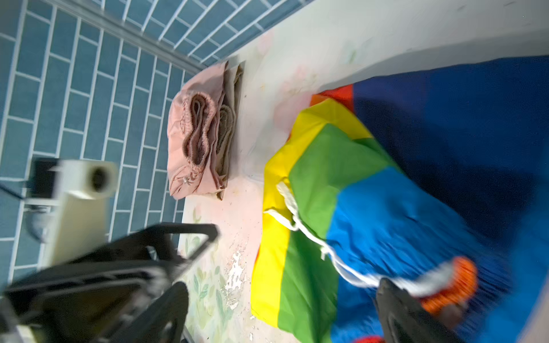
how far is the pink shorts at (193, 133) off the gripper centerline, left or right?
7.0 inches to the left
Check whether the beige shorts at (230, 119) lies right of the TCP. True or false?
False
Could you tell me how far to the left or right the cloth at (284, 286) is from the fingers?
0.3 inches to the right
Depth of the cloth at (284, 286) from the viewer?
7.6 inches
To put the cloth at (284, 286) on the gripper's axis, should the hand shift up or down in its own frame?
Down
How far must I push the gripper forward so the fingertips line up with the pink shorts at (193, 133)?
13.7 inches
